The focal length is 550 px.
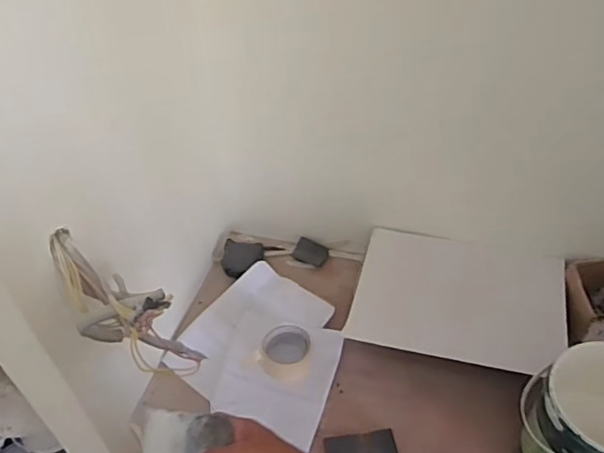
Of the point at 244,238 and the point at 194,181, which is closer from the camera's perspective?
the point at 194,181

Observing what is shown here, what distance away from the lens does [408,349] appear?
3.203 ft

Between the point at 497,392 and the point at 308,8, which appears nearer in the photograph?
the point at 497,392

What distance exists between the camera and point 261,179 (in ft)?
3.911

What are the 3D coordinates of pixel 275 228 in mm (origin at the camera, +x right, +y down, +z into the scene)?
(-60, 6, 1226)

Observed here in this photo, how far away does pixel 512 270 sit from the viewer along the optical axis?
105.8cm

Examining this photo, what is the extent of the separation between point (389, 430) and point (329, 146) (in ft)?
1.923

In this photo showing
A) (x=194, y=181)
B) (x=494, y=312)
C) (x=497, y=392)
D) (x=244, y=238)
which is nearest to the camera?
(x=497, y=392)

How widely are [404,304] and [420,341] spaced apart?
0.076 meters

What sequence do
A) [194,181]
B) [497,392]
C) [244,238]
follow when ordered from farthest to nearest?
1. [244,238]
2. [194,181]
3. [497,392]

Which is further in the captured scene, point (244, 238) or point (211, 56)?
point (244, 238)

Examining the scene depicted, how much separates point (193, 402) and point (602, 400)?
0.624 meters

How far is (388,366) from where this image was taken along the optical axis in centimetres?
96.4

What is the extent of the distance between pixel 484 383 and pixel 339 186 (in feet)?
1.618

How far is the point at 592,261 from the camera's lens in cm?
105.8

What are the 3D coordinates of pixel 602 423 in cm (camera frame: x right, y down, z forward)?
(40.2, 26.5, 74.6)

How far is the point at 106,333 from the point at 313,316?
1.475ft

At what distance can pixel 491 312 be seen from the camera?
100.1 centimetres

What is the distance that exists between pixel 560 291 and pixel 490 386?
0.768ft

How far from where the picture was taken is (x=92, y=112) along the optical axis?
79.8 centimetres

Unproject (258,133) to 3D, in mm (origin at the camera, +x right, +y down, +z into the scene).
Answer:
(-92, -193, 1151)

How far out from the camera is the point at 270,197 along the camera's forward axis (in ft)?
3.962

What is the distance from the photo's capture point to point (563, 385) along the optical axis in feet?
2.577
